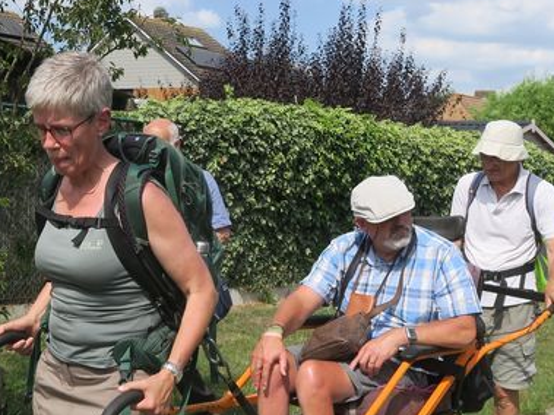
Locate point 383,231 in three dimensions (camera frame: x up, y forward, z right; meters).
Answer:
(-0.11, 4.23, 0.49)

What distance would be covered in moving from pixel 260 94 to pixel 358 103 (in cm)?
201

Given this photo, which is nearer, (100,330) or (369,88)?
(100,330)

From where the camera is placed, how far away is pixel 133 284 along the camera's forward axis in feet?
9.59

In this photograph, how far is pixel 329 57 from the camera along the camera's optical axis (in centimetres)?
1864

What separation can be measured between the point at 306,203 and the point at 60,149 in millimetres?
9642

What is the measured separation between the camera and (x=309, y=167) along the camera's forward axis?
12148 millimetres

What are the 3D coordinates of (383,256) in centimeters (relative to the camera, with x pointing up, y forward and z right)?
(-23, 436, 51)

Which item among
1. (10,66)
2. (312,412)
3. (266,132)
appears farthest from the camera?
(266,132)

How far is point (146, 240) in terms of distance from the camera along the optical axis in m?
2.86

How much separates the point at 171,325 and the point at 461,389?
1.94 metres

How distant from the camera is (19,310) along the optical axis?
9401 millimetres

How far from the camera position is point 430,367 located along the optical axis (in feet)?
14.1

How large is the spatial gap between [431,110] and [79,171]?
18.1 m

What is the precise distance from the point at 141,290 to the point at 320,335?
126cm

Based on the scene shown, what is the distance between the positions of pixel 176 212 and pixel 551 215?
314 centimetres

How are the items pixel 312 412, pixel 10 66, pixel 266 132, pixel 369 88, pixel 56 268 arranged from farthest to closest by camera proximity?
1. pixel 369 88
2. pixel 266 132
3. pixel 10 66
4. pixel 312 412
5. pixel 56 268

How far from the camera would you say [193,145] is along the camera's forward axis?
35.7ft

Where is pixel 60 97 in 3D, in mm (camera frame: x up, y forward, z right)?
(331, 2795, -649)

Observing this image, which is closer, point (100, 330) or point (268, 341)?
point (100, 330)

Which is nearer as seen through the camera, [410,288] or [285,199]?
[410,288]

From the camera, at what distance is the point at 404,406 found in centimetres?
408

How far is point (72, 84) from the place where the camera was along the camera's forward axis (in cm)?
282
